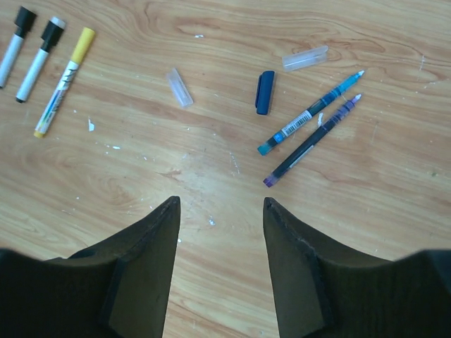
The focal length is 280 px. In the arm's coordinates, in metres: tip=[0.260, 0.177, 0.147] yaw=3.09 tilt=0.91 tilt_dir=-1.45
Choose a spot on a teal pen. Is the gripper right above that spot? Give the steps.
Teal pen: at (329, 98)
Spot straight below the gripper: (244, 190)
Gap right in the picture ≈ 0.081 m
Gap up in the picture ≈ 0.086 m
Picture right, in the arm's axes = (cos(yaw), sin(yaw)) = (cos(3.09), sin(3.09)) = (-0.999, 0.052)
Picture up, in the arm's axes = (-sin(yaw), cos(yaw)) = (-0.052, -0.999)
Move = gap right · picture right + gap up · picture up = 0.081 · (-0.999, 0.052) + 0.086 · (-0.052, -0.999) = (-0.085, -0.082) m
New position = tip + move = (0.260, 0.177) + (-0.085, -0.082) = (0.175, 0.095) m
Length of the move = √((-0.085)² + (-0.082)²) = 0.118 m
Lined up (within 0.02 m)? 0.118 ≥ 0.02, so no
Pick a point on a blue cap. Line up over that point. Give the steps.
Blue cap: at (266, 77)
Spot straight below the gripper: (244, 190)
Gap right in the picture ≈ 0.023 m
Gap up in the picture ≈ 0.108 m
Picture right, in the arm's axes = (cos(yaw), sin(yaw)) = (cos(3.09), sin(3.09)) = (-0.999, 0.052)
Picture up, in the arm's axes = (-sin(yaw), cos(yaw)) = (-0.052, -0.999)
Move = gap right · picture right + gap up · picture up = 0.023 · (-0.999, 0.052) + 0.108 · (-0.052, -0.999) = (-0.029, -0.107) m
New position = tip + move = (0.260, 0.177) + (-0.029, -0.107) = (0.231, 0.070) m
Length of the move = √((-0.029)² + (-0.107)²) = 0.111 m
Lined up before the move (within 0.02 m)? 0.111 ≥ 0.02, so no
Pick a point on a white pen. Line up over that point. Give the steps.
White pen: at (55, 27)
Spot straight below the gripper: (244, 190)
Gap right in the picture ≈ -0.217 m
Gap up in the picture ≈ 0.183 m
Picture right, in the arm's axes = (cos(yaw), sin(yaw)) = (cos(3.09), sin(3.09)) = (-0.999, 0.052)
Picture up, in the arm's axes = (-sin(yaw), cos(yaw)) = (-0.052, -0.999)
Move = gap right · picture right + gap up · picture up = -0.217 · (-0.999, 0.052) + 0.183 · (-0.052, -0.999) = (0.207, -0.194) m
New position = tip + move = (0.260, 0.177) + (0.207, -0.194) = (0.467, -0.017) m
Length of the move = √(0.207² + (-0.194)²) = 0.284 m
Lined up before the move (within 0.02 m)? 0.284 ≥ 0.02, so no
